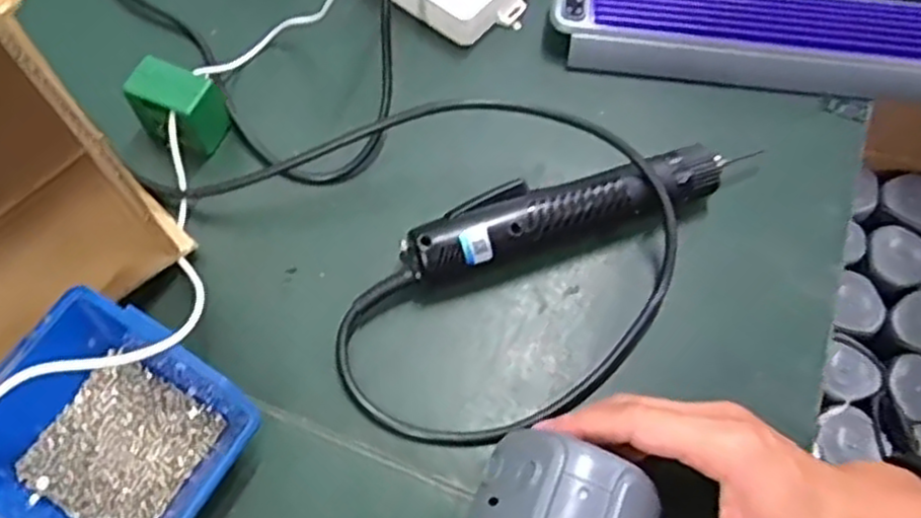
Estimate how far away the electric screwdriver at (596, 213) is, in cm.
45.7
